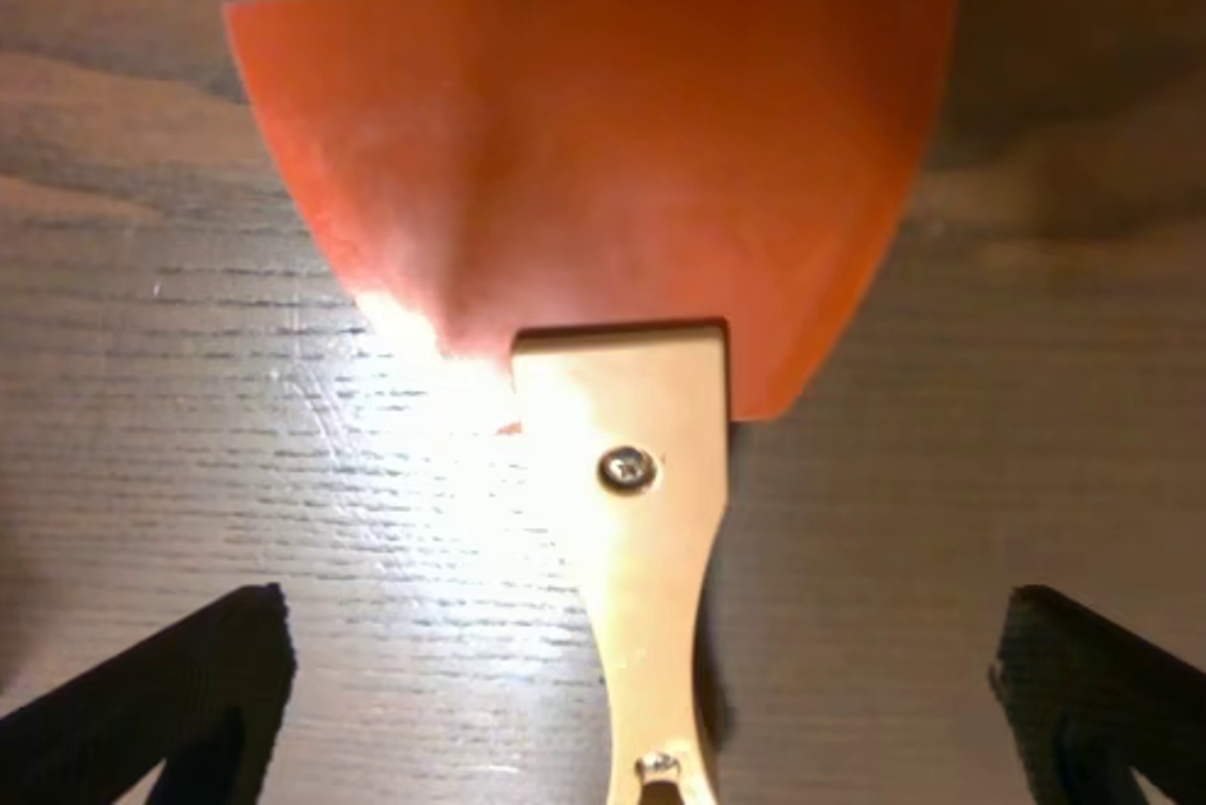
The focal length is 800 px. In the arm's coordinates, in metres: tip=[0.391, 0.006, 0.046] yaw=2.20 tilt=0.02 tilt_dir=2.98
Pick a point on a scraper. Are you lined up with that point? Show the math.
Scraper: at (600, 148)
Spot straight below the gripper: (635, 474)
Error right in the picture: about -0.005 m
Error up in the picture: about 0.052 m
Picture right, in the arm's axes = (cos(yaw), sin(yaw)) = (cos(2.20), sin(2.20)) = (-0.589, 0.808)
Picture up, in the arm's axes = (-sin(yaw), cos(yaw)) = (-0.808, -0.589)
Move = error right * picture right + error up * picture up = -0.005 * (-0.589, 0.808) + 0.052 * (-0.808, -0.589) = (-0.039, -0.035) m
New position = tip + move = (0.391, 0.006) + (-0.039, -0.035) = (0.352, -0.029) m
Length of the move = sqrt((-0.039)^2 + (-0.035)^2) = 0.052 m
Lined up (within 0.02 m)? 0.052 >= 0.02, so no
